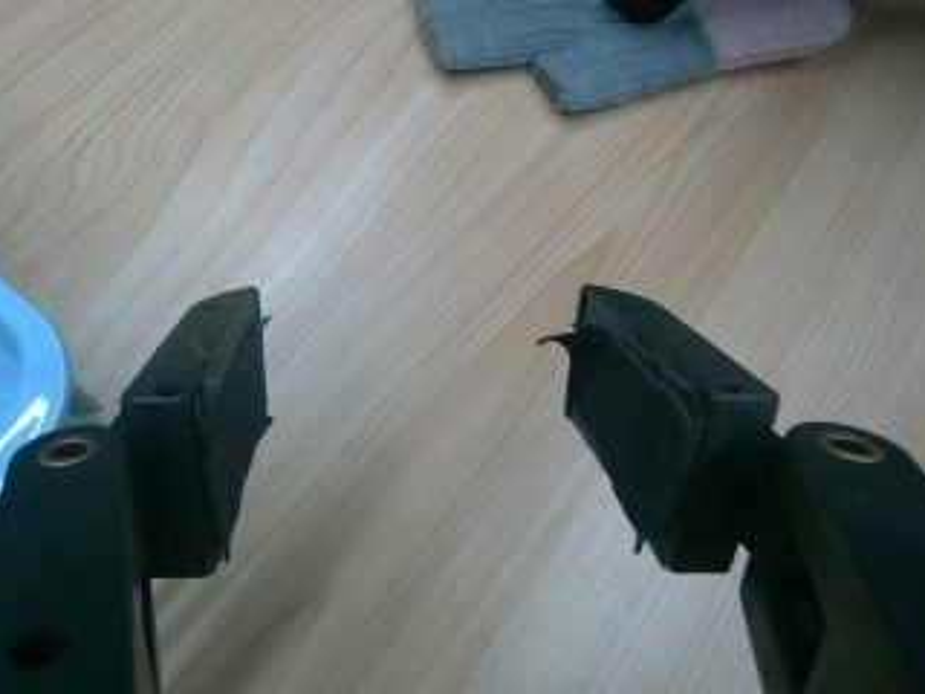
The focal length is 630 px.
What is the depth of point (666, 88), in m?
0.237
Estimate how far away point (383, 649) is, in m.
0.162
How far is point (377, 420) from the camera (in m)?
0.186
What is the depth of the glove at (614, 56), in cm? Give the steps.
Actual size ≈ 14.9 cm
Edge pixels: (432, 56), (805, 56)
Size in the image = 805 - 432 = 373 px
Depth = focal length · actual size / size in the image = 630 · 14.9 / 373 = 25.2 cm
